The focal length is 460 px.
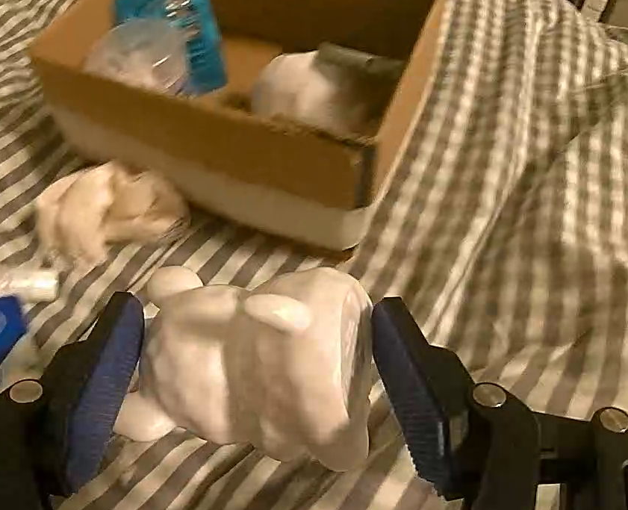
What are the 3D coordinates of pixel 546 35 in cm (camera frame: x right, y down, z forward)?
(25.0, -21.3, 39.4)

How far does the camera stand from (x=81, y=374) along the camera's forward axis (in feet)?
0.245

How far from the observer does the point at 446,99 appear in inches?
13.53

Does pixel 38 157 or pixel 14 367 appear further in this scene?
pixel 38 157

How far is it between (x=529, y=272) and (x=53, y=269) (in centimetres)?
28.6

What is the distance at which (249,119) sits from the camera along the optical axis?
0.192 meters

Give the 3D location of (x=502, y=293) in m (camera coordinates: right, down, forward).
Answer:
(0.108, 0.024, 0.247)

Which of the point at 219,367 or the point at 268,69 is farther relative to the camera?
the point at 268,69

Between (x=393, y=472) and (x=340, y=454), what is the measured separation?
72mm

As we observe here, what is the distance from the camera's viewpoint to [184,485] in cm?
20.2

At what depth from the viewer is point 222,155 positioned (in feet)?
0.721

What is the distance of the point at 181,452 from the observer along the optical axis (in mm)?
213

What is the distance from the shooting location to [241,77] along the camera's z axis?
34.6 centimetres

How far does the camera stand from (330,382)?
0.322 ft

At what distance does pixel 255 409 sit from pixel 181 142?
0.530 ft

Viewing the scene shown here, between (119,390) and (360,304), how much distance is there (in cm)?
6.1

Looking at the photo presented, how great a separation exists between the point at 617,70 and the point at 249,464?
1.497 ft

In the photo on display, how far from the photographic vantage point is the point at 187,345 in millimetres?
105

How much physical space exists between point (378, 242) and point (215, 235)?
101 millimetres

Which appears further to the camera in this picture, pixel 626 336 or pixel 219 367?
pixel 626 336

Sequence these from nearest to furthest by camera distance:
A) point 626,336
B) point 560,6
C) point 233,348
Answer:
point 233,348 → point 626,336 → point 560,6

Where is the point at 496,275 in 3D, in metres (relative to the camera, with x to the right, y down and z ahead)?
(0.108, 0.015, 0.259)

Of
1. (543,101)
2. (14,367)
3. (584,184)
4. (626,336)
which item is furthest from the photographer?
(543,101)
